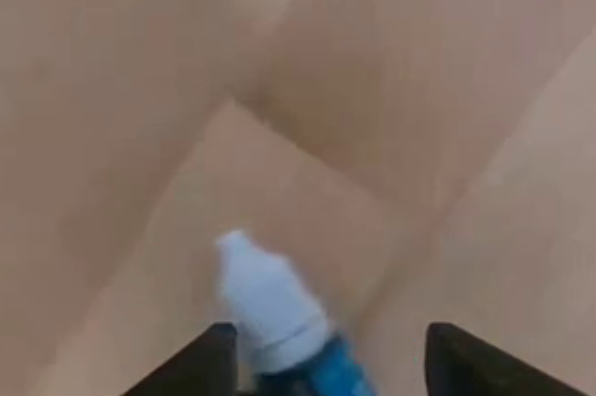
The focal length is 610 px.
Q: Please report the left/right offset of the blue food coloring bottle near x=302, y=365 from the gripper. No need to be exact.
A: left: 4 mm
